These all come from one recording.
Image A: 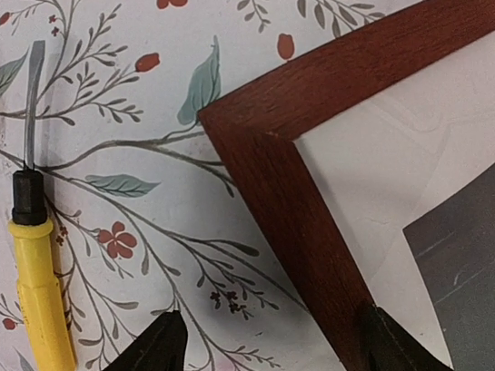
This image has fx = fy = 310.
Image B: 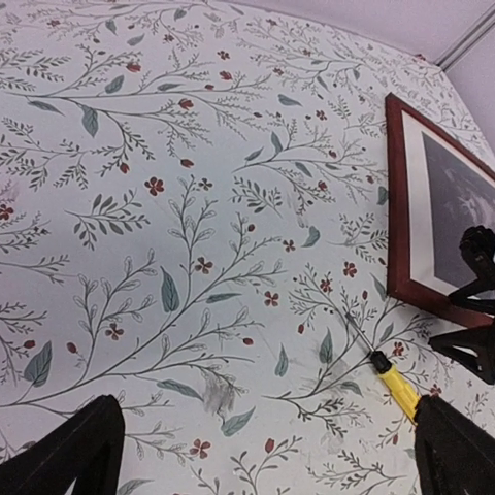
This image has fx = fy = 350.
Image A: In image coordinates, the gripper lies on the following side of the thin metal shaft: right.
